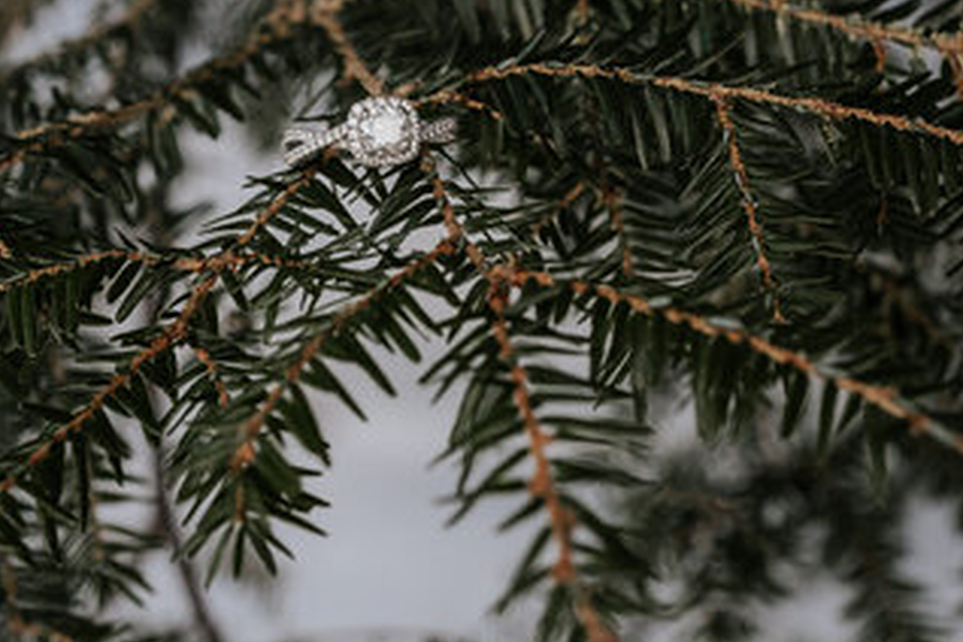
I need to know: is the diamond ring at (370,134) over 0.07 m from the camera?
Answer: Yes
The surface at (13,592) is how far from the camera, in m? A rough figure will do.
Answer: Approx. 0.19 m
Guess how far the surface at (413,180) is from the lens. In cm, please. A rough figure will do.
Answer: Approx. 15 cm
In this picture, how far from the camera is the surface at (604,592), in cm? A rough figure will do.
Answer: Approx. 12 cm
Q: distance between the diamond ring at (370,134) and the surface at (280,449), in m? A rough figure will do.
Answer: Approx. 0.04 m
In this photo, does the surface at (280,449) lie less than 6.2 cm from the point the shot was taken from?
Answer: No
